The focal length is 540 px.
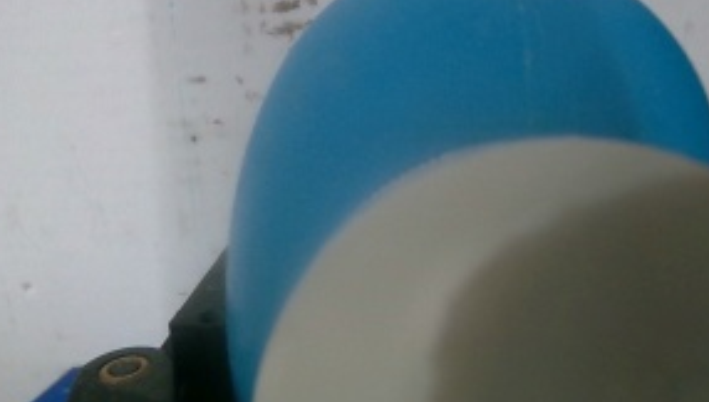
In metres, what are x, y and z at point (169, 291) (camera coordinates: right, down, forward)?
(-0.111, 0.055, 0.325)

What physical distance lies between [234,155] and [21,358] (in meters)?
0.205

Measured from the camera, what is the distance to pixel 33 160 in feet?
1.036

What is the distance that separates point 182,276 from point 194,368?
0.253m

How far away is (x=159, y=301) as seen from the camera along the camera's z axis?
328mm

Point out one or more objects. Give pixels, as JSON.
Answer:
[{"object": "white cap", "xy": [593, 351]}]

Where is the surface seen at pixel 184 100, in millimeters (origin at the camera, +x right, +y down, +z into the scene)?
(-92, -54, 296)

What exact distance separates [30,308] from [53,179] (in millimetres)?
89

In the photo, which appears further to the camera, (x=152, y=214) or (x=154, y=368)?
(x=152, y=214)

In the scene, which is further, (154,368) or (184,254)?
(184,254)

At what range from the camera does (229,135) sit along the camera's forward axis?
29.7 cm

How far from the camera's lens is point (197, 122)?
0.298 m

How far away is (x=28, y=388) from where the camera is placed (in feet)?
1.169

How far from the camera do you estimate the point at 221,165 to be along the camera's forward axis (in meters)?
0.302

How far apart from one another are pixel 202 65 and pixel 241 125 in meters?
0.037

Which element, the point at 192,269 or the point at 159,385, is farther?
the point at 192,269

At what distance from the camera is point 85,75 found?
300mm

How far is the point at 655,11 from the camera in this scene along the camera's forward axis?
0.844ft
